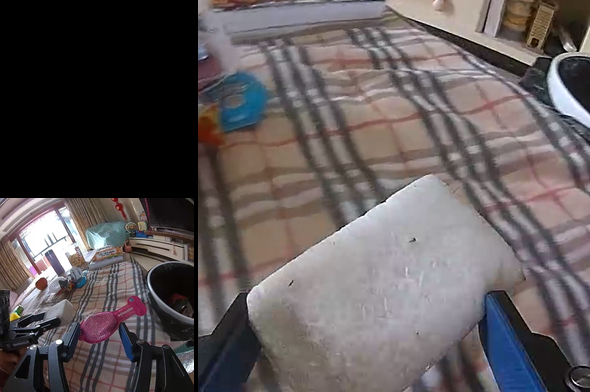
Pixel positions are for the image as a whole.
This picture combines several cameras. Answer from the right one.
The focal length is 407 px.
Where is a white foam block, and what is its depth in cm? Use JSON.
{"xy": [381, 294], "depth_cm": 11.0}
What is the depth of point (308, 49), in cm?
28.8
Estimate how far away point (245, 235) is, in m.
0.183
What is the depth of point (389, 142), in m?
0.238
